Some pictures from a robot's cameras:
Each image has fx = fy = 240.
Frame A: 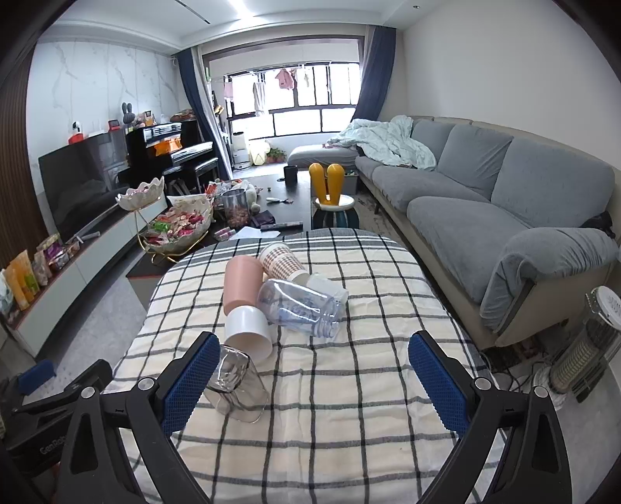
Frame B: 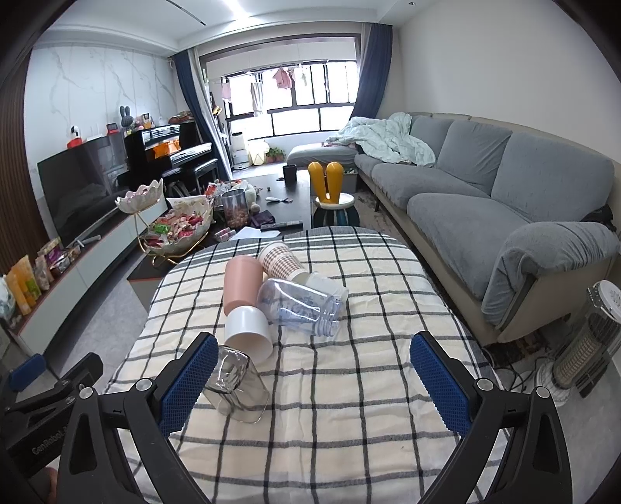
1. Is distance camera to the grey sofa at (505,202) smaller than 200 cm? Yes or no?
yes
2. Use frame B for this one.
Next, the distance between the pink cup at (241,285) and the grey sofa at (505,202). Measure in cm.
The distance is about 138.2 cm.
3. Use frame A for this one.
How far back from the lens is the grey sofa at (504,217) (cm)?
About 89.6 cm from the camera.
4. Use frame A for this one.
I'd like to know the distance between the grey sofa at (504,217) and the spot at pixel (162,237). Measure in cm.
About 148.7 cm.
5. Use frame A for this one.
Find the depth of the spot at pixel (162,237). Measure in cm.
Roughly 68.8 cm from the viewpoint.
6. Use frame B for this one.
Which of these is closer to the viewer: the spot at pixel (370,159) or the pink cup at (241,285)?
I'd say the pink cup at (241,285).
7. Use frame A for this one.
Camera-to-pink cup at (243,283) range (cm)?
Approximately 38.2 cm.
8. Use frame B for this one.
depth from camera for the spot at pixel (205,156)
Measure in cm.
Somewhere near 285.5 cm.
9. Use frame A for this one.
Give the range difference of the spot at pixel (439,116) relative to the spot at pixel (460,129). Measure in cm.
About 55.8 cm further away.
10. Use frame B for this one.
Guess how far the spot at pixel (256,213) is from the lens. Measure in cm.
It's roughly 101.4 cm from the lens.
